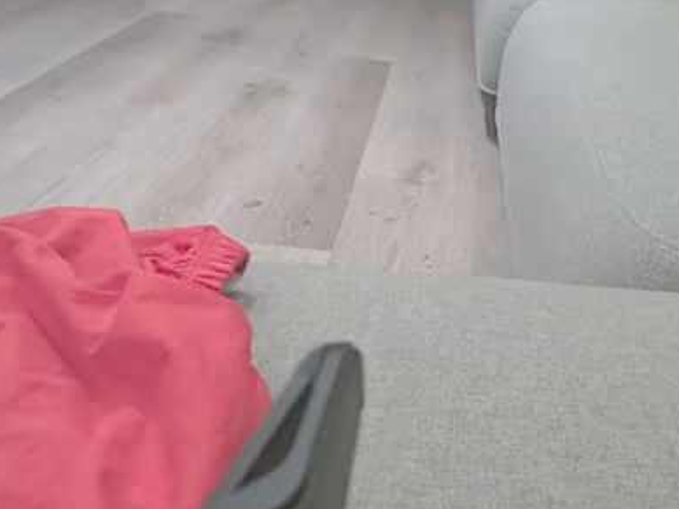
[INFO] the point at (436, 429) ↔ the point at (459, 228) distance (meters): 1.11
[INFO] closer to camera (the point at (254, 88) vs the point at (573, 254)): point at (573, 254)
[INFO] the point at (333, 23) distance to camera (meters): 2.79
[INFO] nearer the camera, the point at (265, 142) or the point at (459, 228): point at (459, 228)
